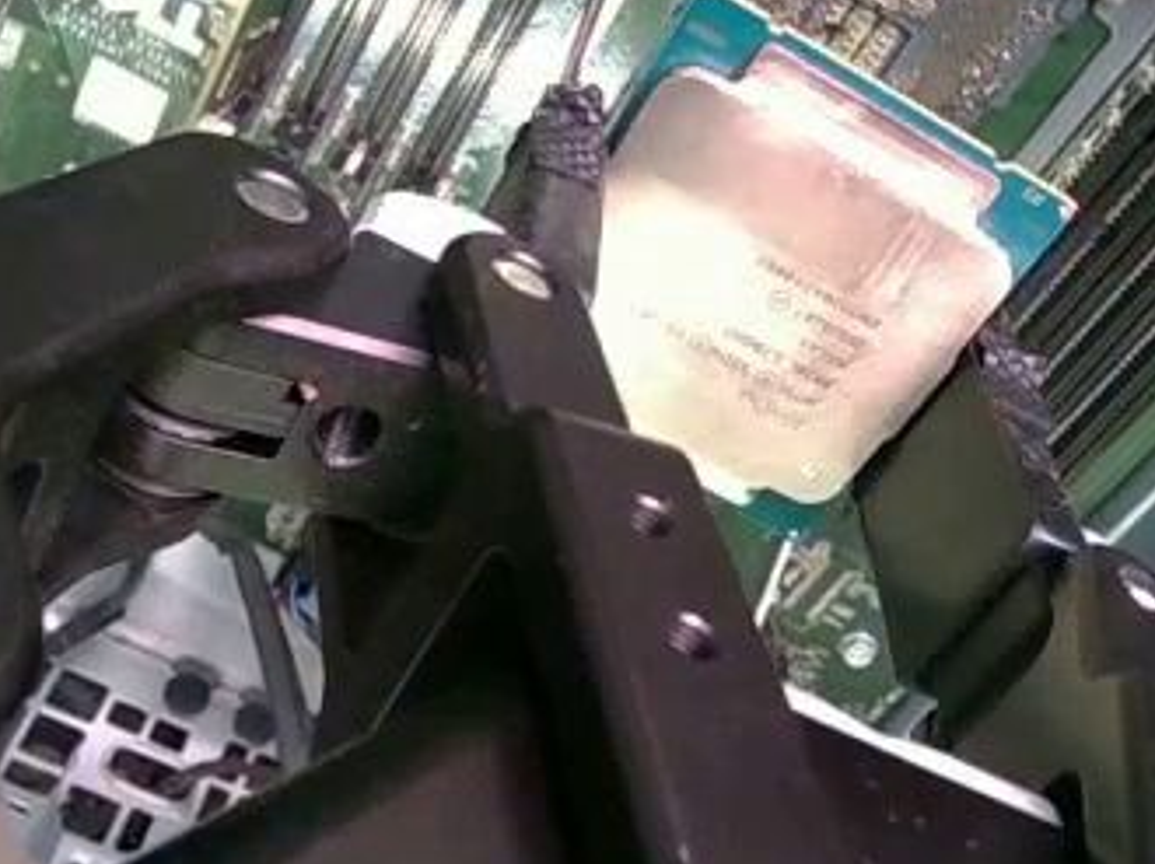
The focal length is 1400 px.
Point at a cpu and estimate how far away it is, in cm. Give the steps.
Position in the image: (817, 313)
Edge pixels: (605, 168), (940, 372)
Span in the image = √((940 − 605)² + (372 − 168)²) = 392 px
Actual span ≈ 4.2 cm
Depth = focal length × actual span ÷ span in the image = 1400 × 4.2 ÷ 392 = 15.0 cm
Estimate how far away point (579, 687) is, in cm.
7.3
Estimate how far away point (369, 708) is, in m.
0.096
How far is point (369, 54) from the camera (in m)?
0.216
